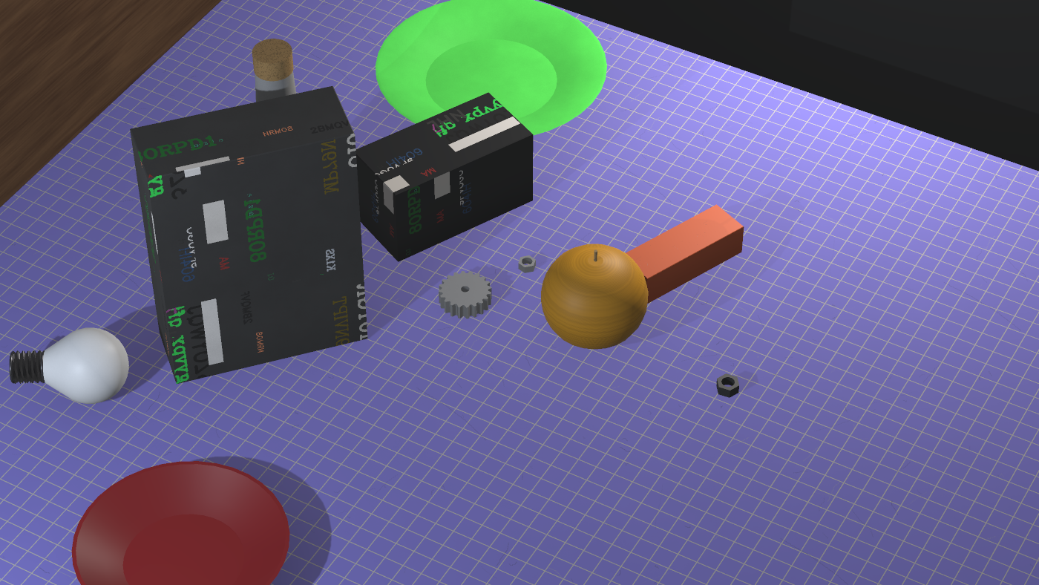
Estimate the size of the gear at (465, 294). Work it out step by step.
Real span ≈ 4.2 cm
Opposite edges: (438, 294), (490, 294)
Apparent span = 490 − 438 = 52 px
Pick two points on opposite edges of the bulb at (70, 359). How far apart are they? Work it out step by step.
Real span ≈ 5.0 cm
Opposite edges: (61, 392), (79, 329)
Apparent span = √((79 − 61)² + (392 − 329)²) = 66 px
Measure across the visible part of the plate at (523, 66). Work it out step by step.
Real span ≈ 20.3 cm
Opposite edges: (378, 52), (605, 75)
Apparent span = √((605 − 378)² + (75 − 52)²) = 228 px
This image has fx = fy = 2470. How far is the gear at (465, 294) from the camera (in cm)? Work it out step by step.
Depth = focal length × real span / apparent span = 2470 × 4.2 / 52 = 199.5 cm
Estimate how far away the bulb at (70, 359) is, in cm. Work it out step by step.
Depth = focal length × real span / apparent span = 2470 × 5.0 / 66 = 187.1 cm
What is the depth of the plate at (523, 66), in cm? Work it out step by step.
Depth = focal length × real span / apparent span = 2470 × 20.3 / 228 = 219.9 cm
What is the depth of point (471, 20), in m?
2.242
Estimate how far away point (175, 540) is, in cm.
181.0
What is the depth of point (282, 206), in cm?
184.1
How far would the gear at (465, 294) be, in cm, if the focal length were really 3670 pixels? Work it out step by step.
Depth = focal length × real span / apparent span = 3670 × 4.2 / 52 = 296.4 cm
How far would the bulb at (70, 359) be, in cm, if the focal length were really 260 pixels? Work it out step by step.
Depth = focal length × real span / apparent span = 260 × 5.0 / 66 = 19.7 cm
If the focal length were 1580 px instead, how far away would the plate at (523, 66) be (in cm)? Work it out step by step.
Depth = focal length × real span / apparent span = 1580 × 20.3 / 228 = 140.7 cm
